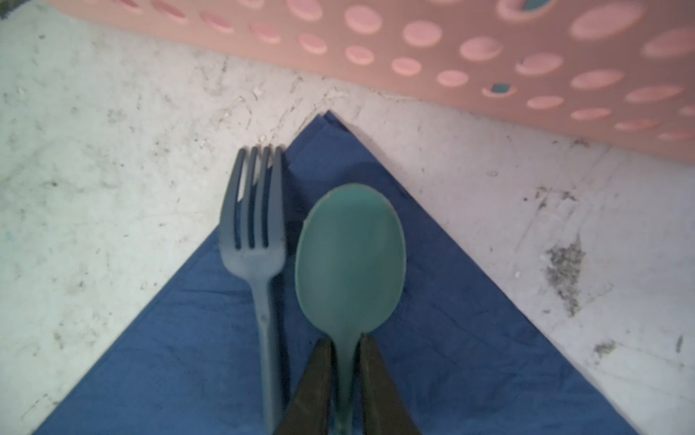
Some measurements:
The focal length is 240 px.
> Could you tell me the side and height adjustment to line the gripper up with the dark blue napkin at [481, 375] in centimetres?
5.6 right, 1.1 down
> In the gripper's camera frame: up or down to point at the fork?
up
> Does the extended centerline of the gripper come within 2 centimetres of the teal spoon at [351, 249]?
No.
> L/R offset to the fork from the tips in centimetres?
3.0 left
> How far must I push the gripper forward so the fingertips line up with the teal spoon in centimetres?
0.9
